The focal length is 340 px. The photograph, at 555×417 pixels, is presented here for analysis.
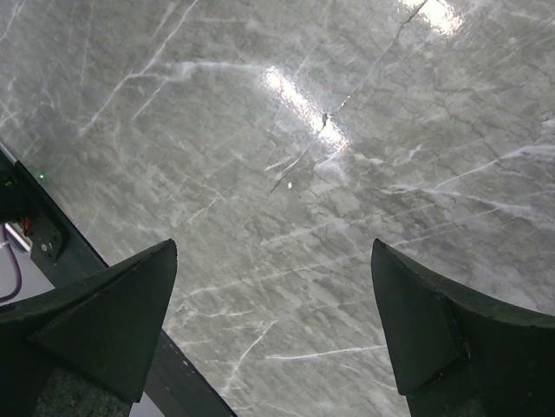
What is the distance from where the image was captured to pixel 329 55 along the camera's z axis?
0.688ft

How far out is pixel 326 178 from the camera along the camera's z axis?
236 millimetres

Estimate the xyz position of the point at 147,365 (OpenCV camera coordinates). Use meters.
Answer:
(-0.048, 0.056, 0.119)

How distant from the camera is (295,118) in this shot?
233 mm

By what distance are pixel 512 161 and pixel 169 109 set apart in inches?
9.75

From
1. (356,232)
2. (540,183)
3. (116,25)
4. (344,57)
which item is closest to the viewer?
(540,183)

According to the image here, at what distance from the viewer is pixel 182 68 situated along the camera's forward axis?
264mm

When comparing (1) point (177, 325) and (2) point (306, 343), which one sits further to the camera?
(1) point (177, 325)

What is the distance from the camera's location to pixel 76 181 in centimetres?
38.1

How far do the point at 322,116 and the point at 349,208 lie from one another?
6.4cm

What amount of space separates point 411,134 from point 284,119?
0.278 ft

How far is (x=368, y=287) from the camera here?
0.247m

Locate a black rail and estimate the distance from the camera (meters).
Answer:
(80, 264), 0.430 meters

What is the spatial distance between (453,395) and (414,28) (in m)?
0.179

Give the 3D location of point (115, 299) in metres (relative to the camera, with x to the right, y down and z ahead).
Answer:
(-0.048, 0.026, 0.097)

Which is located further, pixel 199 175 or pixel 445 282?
pixel 199 175

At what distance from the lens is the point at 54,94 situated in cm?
35.1

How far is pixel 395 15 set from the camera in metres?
0.186
